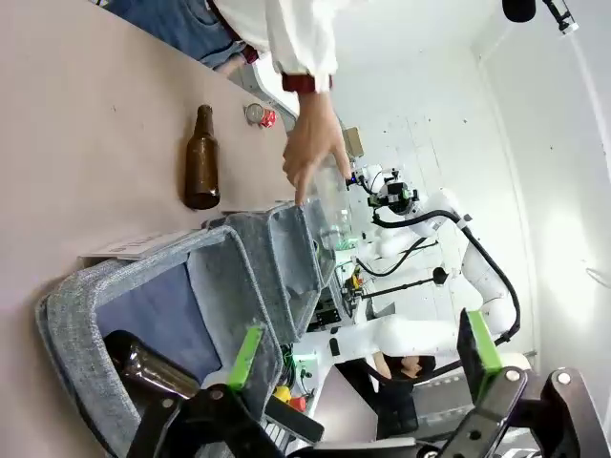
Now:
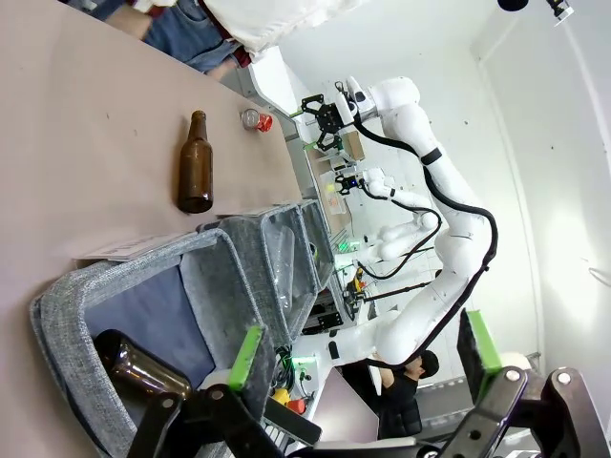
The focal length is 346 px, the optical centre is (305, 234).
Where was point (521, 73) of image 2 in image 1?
[522, 73]
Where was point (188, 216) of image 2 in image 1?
[195, 212]
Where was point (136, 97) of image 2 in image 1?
[143, 90]
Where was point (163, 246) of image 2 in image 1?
[174, 244]
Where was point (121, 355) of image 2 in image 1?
[132, 357]
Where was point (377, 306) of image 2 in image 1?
[374, 303]
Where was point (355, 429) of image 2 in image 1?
[354, 427]
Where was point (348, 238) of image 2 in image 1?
[346, 234]
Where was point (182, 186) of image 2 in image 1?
[189, 182]
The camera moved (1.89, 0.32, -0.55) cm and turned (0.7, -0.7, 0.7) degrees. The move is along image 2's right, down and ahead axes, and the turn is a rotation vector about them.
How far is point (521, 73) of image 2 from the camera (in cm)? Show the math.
Same point in image 1: (522, 73)
Lens distortion: too large to triangulate
Depth by eye ≈ 231.8 cm
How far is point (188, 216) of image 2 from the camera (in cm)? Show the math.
Same point in image 1: (195, 212)
Lens distortion: small
With the camera's turn undone = (195, 212) rotated by (-0.7, 0.7, -0.7) degrees = (199, 218)
Parallax in x = 199 − 188 = 11 px
Pixels from centre = 199 − 305 = -106 px
Depth = (focal length × move right − pixels from centre × move ahead) ÷ parallax = (346 × 1.89 − (-106) × (-0.55)) ÷ 11 = (653.94 − 58.3) ÷ 11 = 595.64 ÷ 11 = 54.1 cm
